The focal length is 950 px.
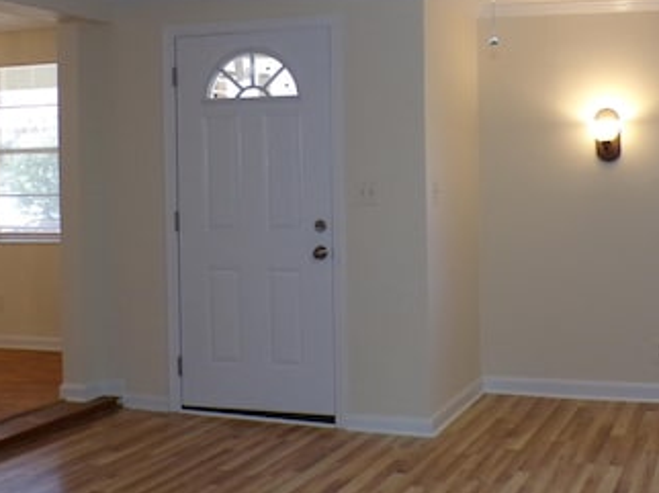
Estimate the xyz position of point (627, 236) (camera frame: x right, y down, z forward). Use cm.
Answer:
(175, -6, 544)

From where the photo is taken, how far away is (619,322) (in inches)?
217

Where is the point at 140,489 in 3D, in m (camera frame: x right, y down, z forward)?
(-0.80, 1.03, 4.28)

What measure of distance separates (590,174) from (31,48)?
4138mm

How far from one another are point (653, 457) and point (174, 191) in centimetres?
292

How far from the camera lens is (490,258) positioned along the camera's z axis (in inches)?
227

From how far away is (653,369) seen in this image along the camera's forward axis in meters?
5.45

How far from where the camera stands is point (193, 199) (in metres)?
5.40

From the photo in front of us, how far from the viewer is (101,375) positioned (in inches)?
222

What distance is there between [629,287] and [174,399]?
8.82 feet

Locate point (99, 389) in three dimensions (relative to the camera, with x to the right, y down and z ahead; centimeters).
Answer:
(-128, 80, 563)

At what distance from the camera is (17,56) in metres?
7.14

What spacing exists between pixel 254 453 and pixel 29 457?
1.06 metres

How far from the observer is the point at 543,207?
5.61 m

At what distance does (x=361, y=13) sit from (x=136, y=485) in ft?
8.29

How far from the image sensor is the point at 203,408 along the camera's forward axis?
548 cm

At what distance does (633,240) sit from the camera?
5427 mm

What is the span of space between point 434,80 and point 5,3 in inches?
83.8
